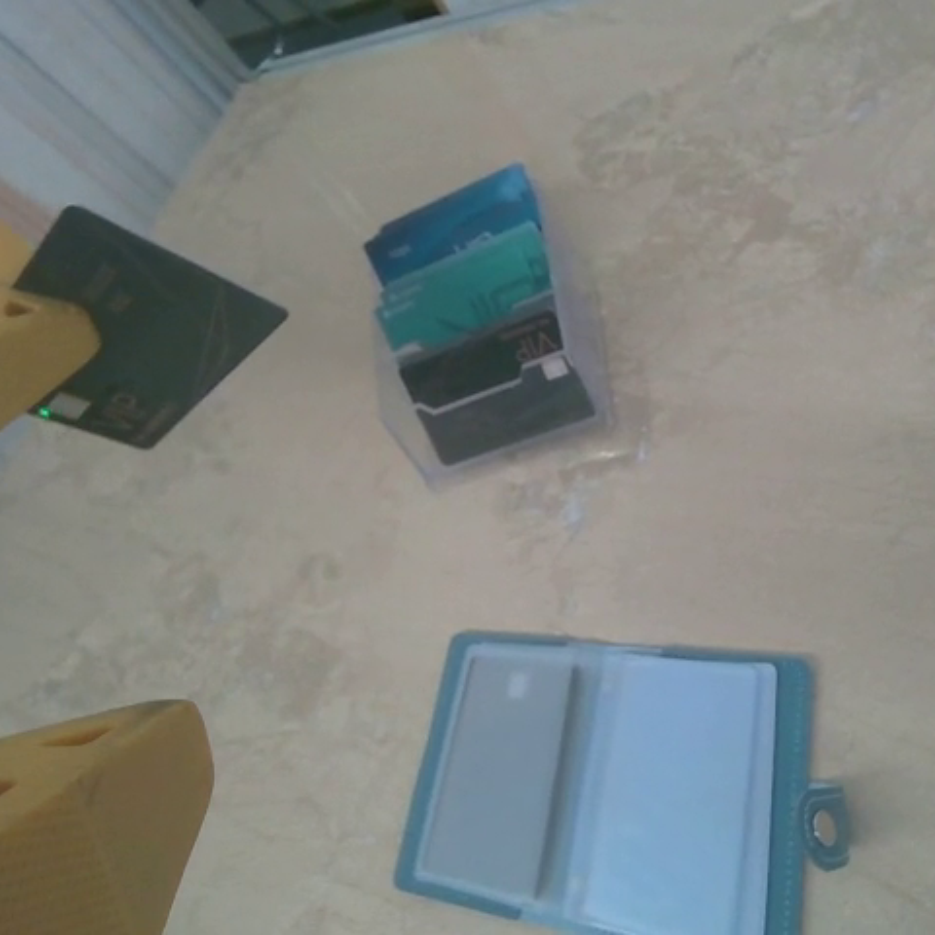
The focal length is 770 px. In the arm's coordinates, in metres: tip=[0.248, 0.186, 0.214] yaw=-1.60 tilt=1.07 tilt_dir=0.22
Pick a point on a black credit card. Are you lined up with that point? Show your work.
Black credit card: at (174, 326)
Going straight down, the gripper lands at: (838, 860)
Error right in the picture ≈ -0.122 m
Error up in the picture ≈ 0.115 m
Picture right, in the arm's axes = (cos(yaw), sin(yaw)) = (cos(-1.60), sin(-1.60)) = (-0.029, -1.000)
Picture up, in the arm's axes = (-sin(yaw), cos(yaw)) = (1.000, -0.029)
Move = error right × picture right + error up × picture up = -0.122 × (-0.029, -1.000) + 0.115 × (1.000, -0.029) = (0.119, 0.119) m
Target = tip + move = (0.248, 0.186) + (0.119, 0.119) = (0.367, 0.305) m
Length of the move = √(0.119² + 0.119²) = 0.168 m
Lined up (within 0.02 m)? 0.168 ≥ 0.02, so no
